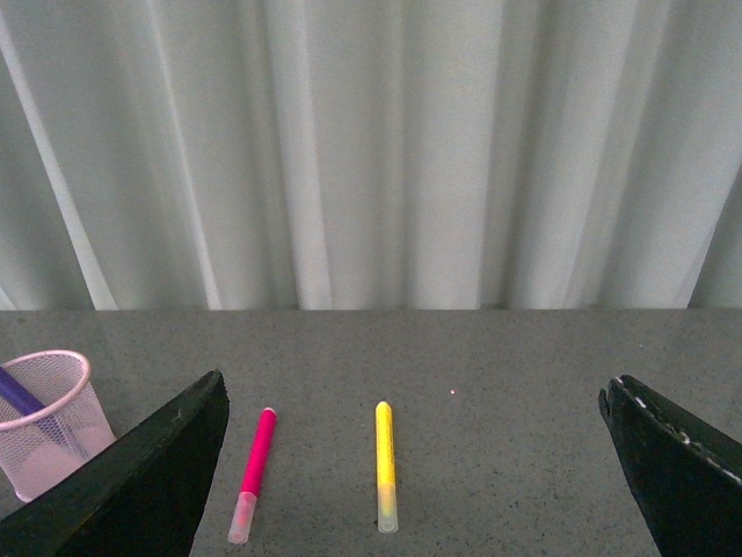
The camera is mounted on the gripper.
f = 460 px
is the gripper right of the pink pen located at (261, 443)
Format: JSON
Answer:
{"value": true}
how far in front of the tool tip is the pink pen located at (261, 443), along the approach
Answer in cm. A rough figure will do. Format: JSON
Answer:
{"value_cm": 22}
